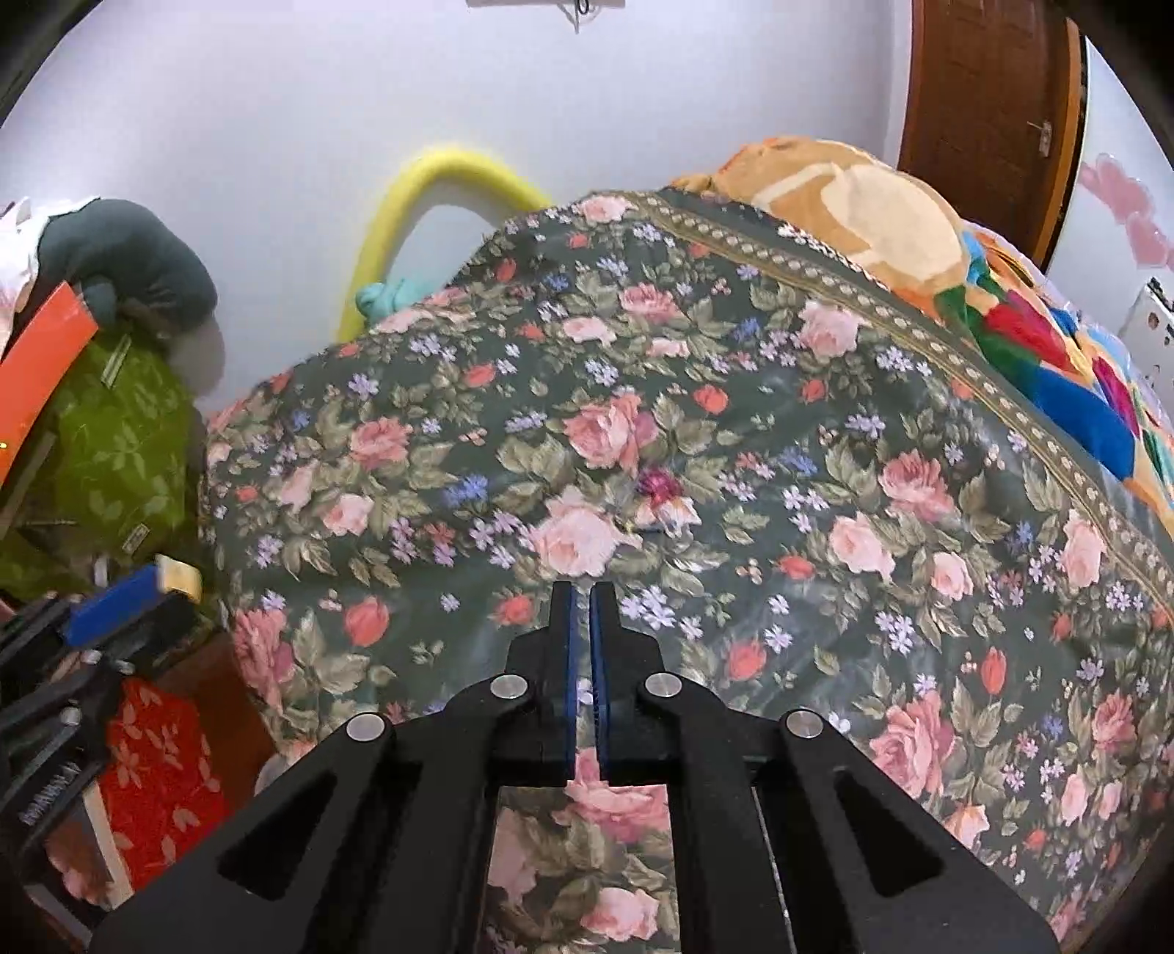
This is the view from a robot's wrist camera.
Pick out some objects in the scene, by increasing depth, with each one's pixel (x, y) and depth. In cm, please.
1. floral fabric cover: [790, 476], 26.7 cm
2. turquoise toy: [376, 301], 73.4 cm
3. yellow foam tube: [470, 168], 77.5 cm

